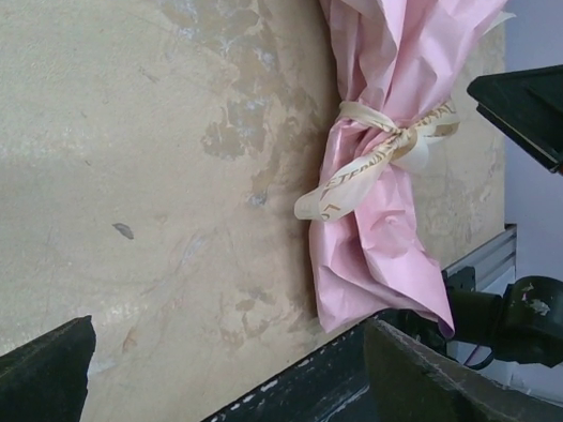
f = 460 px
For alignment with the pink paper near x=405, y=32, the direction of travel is right.
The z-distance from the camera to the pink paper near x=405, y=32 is 31.5 centimeters.
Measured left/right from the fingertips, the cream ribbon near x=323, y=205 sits 5.9 centimeters to the right.
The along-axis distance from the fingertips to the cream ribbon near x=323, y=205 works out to 16.2 centimeters.
